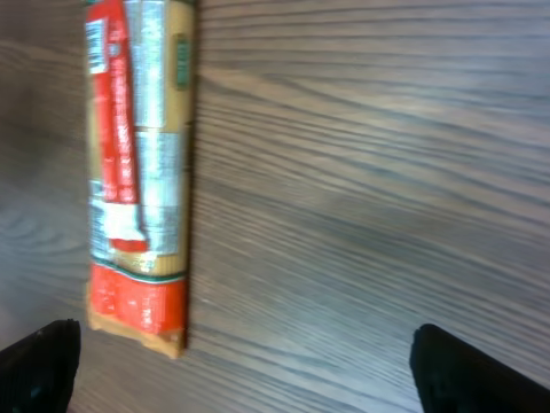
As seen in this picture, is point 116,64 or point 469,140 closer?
point 469,140

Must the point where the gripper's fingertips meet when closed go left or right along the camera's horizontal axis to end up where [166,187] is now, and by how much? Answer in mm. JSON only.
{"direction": "left", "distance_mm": 63}

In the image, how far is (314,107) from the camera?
216mm

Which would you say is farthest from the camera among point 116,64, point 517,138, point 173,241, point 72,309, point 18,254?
point 18,254

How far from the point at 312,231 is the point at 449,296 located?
81 millimetres

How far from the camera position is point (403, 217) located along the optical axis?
0.206 meters

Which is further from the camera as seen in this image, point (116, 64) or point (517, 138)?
point (116, 64)

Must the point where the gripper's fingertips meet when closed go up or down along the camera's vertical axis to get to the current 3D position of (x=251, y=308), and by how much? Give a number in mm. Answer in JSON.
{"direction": "down", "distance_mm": 35}

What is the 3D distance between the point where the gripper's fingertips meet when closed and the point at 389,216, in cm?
13.7

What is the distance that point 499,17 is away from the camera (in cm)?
17.6

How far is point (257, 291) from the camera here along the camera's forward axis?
0.250 m

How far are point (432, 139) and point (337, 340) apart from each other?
0.423 feet

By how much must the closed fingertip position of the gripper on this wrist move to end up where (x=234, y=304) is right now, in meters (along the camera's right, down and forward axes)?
(-0.022, 0.034, 0.164)

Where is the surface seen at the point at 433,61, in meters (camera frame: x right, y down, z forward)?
(0.078, -0.072, 0.189)

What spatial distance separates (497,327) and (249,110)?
0.181m

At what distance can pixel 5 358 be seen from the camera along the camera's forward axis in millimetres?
67

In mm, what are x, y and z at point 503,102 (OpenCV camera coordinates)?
(106, -48, 180)

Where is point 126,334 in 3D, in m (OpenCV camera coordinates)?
(-0.119, 0.103, 0.290)

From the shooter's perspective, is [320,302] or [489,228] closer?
[489,228]

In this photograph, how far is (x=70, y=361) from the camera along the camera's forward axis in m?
0.088

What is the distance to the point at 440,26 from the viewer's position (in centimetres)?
18.6

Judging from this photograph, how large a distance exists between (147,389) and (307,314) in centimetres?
17.2

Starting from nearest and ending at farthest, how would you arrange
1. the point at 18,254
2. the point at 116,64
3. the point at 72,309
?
1. the point at 116,64
2. the point at 72,309
3. the point at 18,254

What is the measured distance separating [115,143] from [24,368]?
18.2cm

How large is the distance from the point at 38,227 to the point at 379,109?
12.78 inches

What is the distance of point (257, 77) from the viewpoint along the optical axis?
22.8 centimetres

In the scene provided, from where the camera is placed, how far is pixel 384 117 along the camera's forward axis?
7.95 inches
